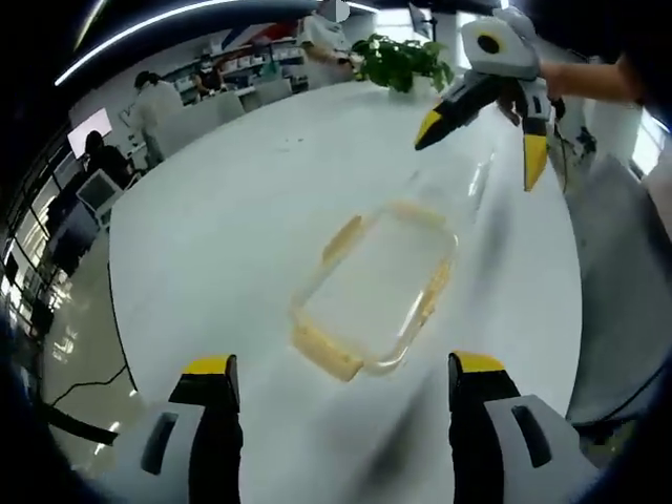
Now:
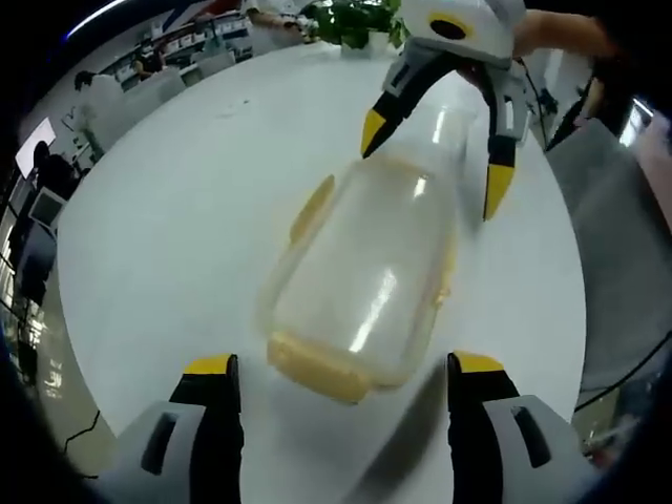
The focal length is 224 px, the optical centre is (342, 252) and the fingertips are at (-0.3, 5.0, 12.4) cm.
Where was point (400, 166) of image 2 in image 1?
[422, 212]
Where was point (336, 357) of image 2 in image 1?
[340, 342]
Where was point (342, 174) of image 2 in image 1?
[371, 213]
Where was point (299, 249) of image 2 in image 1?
[328, 268]
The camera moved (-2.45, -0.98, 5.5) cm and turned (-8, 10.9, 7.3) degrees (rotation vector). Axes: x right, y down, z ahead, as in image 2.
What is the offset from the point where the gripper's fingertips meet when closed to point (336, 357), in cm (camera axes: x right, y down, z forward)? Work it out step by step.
Match in image 1: (340, 342)
Lens distortion: small
Without the rotation = (340, 342) rotated by (8, -10.9, -7.3) degrees = (307, 311)
Disparity in y = 311 - 357 = -46 px
Pixels from centre = 311 - 252 = 59 px
Depth = (focal length * move down - pixels from centre * move ahead) / disparity = (224 * (-0.98) - 59 * 5.5) / (-46) = (-219.52 - 324.5) / (-46) = -544.02 / (-46) = 11.8 cm
Right of the camera ~ -0.4 cm
Down from the camera ~ 6.1 cm
Offset = (right, down, depth) - fingertips = (-0.4, 6.1, 11.8) - (-0.3, 5.0, 12.4) = (-0.1, 1.1, -0.6) cm
Is that point where the fingertips would close? maybe
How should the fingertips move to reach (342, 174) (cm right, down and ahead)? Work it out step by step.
Match in image 1: (371, 213)
Lens distortion: small
Without the rotation = (371, 213) rotated by (8, -10.9, -7.3) degrees = (321, 179)
Disparity in x = 321 - 342 = -21 px
Pixels from centre = 321 - 342 = -21 px
Depth = (focal length * move right - pixels from centre * move ahead) / disparity = (224 * (-2.45) - (-21) * 5.5) / (-21) = (-548.8 - (-115.5)) / (-21) = -433.3 / (-21) = 20.6 cm
Right of the camera ~ 0.0 cm
Down from the camera ~ -7.4 cm
Offset = (right, down, depth) - fingertips = (0.0, -7.4, 20.6) - (-0.3, 5.0, 12.4) = (0.3, -12.4, 8.2) cm
Is that point where the fingertips would close? no
